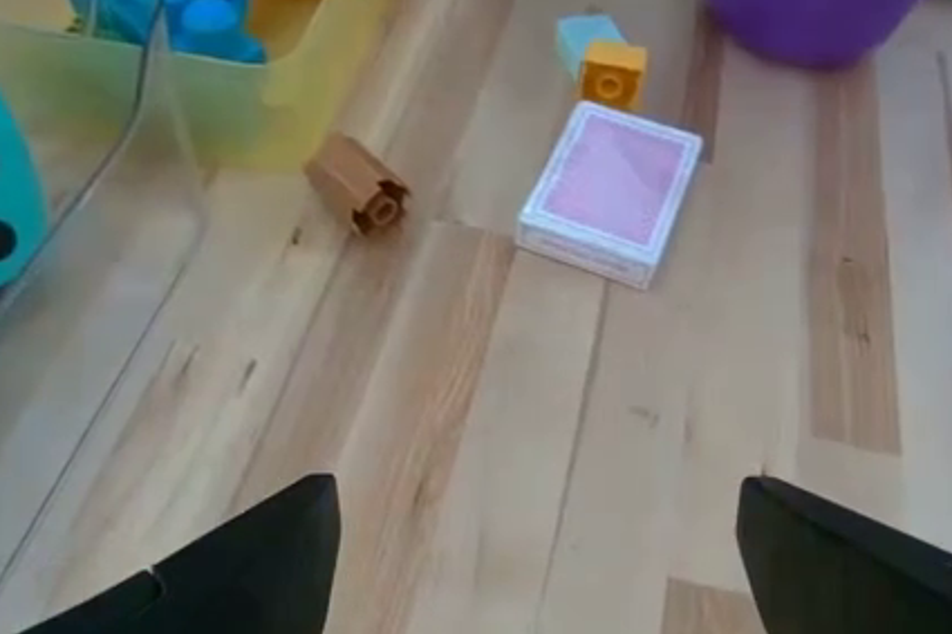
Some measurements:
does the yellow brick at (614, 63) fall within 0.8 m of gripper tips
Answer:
Yep.
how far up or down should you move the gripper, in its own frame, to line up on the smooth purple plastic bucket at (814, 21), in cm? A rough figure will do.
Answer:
11 cm up.
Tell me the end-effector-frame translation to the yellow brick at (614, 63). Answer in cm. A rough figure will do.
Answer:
6 cm right, 8 cm up and 31 cm forward.
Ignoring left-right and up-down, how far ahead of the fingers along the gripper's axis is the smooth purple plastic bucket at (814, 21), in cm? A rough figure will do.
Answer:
34 cm.
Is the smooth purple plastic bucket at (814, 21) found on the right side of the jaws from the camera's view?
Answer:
Yep.
